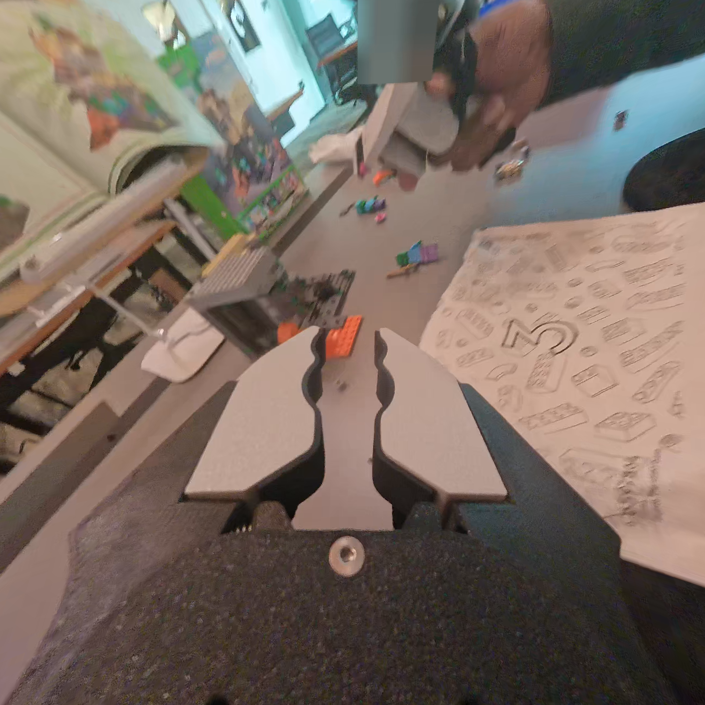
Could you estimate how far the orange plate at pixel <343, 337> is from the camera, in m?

It's about 0.283 metres away.

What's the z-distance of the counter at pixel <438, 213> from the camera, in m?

The camera is 0.356 metres from the counter at pixel <438, 213>.

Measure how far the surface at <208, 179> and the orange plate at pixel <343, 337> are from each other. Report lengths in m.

The distance is about 0.399 metres.

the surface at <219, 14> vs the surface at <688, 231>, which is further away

The surface at <219, 14> is deeper.

